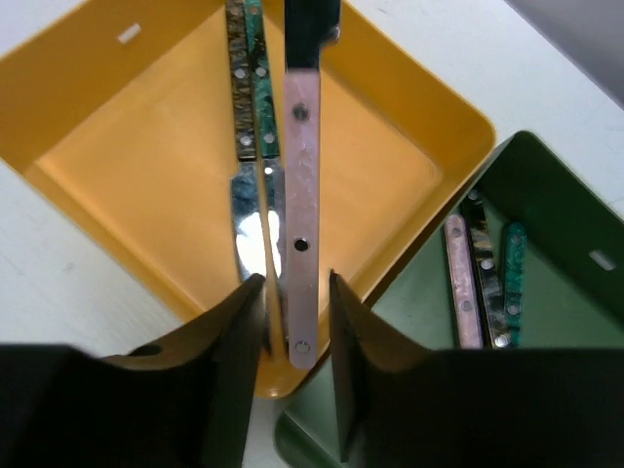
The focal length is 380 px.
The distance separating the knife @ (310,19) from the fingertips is 90 millimetres.
